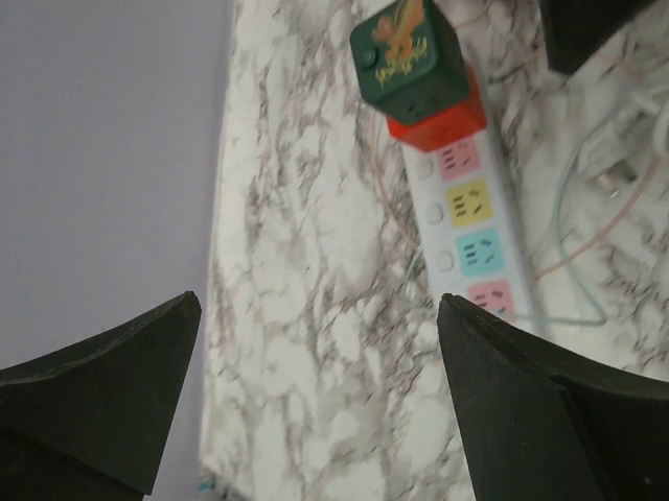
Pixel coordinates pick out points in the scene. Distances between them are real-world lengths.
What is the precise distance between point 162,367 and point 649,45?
36.9 centimetres

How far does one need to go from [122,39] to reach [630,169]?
54.1 centimetres

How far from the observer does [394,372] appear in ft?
1.37

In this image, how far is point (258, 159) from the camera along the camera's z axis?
543 mm

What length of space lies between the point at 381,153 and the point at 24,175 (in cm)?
37.4

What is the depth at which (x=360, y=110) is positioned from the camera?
442mm

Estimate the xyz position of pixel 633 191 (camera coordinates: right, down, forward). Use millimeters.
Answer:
(215, -46, 294)

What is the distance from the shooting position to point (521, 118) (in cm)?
34.1

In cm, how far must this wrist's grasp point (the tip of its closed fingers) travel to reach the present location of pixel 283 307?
37.3

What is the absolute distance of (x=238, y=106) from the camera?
0.57 metres

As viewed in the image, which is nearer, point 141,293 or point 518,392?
point 518,392

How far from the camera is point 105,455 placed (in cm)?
9.0

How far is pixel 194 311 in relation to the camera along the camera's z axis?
0.496 ft

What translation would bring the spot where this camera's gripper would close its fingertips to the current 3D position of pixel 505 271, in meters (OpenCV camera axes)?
(0.137, -0.006, 0.168)

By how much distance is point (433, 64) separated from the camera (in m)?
0.23

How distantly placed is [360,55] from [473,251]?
173mm

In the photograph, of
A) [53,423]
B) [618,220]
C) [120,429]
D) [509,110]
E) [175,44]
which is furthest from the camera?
[175,44]

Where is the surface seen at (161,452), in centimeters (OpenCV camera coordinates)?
(-5.2, 5.9, 12.1)

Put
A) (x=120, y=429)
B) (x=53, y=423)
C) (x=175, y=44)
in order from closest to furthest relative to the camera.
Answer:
(x=53, y=423) < (x=120, y=429) < (x=175, y=44)

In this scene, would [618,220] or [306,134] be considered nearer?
[618,220]

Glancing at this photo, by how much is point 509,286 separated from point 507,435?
242 millimetres

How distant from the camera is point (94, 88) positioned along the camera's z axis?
465 millimetres

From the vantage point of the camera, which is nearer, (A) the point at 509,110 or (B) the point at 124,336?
(B) the point at 124,336

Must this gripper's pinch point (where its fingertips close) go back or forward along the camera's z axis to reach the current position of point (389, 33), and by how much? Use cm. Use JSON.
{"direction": "forward", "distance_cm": 9.9}

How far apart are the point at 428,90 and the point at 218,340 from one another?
475 mm

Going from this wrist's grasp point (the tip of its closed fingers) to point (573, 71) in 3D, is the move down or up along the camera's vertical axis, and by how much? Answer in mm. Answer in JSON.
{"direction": "up", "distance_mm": 105}

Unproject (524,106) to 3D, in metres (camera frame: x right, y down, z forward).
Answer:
(0.156, -0.124, 0.339)
